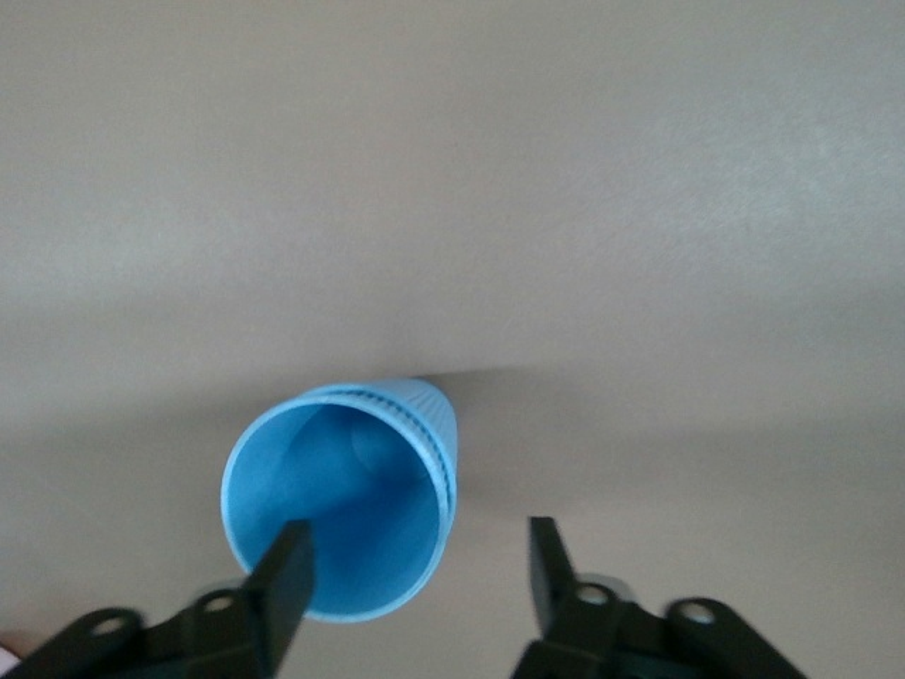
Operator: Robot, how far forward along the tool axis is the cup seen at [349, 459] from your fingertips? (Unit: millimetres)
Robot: 123 millimetres
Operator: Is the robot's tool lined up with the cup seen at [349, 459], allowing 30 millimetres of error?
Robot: no
